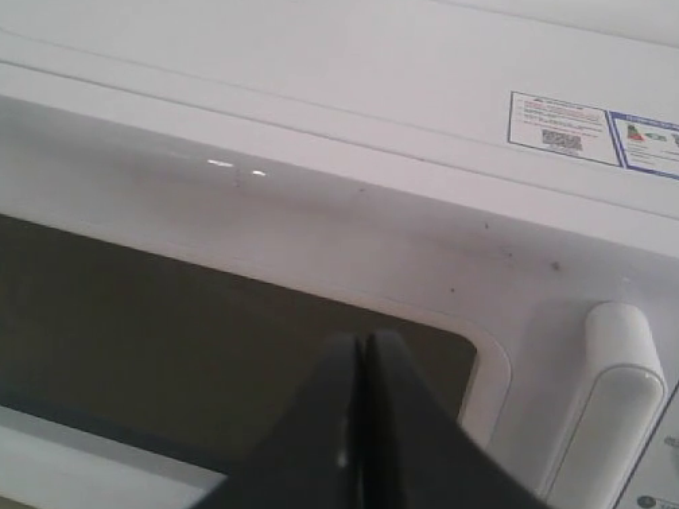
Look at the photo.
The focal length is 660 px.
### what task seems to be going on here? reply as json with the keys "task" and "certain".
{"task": "possibly opening or closing the door of a white appliance", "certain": false}

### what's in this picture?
a close-up of a white appliance that looks like a microwave, with a dark window, a chunky handle on the right and stickers on top, plus a blurry dark gripper at the bottom.

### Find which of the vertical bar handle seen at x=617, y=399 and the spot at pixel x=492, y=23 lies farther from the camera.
the spot at pixel x=492, y=23

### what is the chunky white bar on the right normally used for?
it's a handle for pulling the door open.

